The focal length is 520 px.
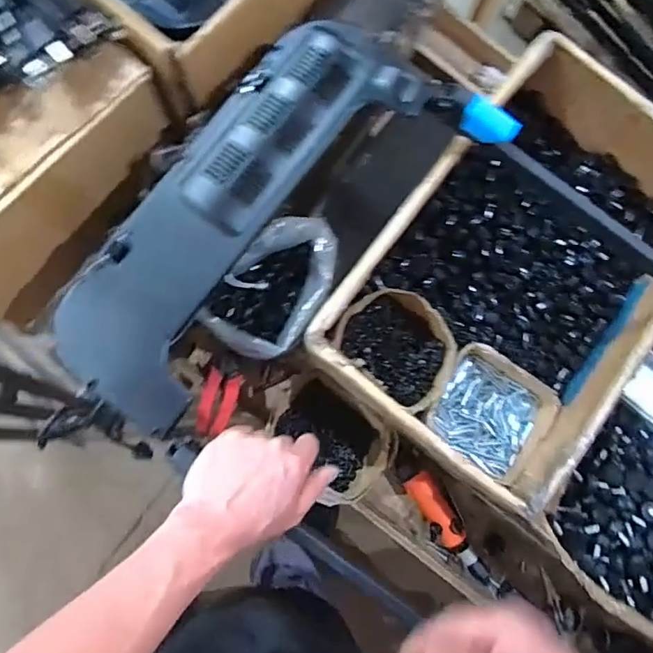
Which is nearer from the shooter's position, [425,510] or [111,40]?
[111,40]

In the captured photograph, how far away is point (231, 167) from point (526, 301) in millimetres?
475

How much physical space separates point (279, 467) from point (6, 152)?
0.432 m

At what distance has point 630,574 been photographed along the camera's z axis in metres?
0.688

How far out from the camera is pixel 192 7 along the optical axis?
556 millimetres

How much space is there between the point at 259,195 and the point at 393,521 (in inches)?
20.62

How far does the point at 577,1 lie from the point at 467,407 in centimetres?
147.1

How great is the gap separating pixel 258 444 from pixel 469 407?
359 millimetres

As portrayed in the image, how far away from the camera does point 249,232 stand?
55.4cm

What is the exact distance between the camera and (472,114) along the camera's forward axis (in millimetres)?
550

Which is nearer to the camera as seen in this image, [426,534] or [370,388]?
[370,388]

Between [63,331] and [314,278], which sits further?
[314,278]

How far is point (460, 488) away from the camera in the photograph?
0.787 metres

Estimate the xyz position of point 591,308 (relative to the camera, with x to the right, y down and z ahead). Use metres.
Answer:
(0.396, -0.027, 0.755)

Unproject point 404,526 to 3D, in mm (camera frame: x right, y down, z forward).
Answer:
(121, 302, 798)

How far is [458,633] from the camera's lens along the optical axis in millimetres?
421

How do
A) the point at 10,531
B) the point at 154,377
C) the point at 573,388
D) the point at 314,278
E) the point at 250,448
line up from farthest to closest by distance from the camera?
the point at 10,531 > the point at 573,388 > the point at 314,278 > the point at 154,377 > the point at 250,448

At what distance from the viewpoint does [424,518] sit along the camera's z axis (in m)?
0.789

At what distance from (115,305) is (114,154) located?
212 mm

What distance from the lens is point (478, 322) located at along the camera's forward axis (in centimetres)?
75.8

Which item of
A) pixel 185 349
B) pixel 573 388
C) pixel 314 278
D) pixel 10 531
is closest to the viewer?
pixel 314 278

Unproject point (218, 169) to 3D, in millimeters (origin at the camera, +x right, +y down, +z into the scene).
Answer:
(-112, -164, 545)

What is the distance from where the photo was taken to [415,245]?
73.6 centimetres
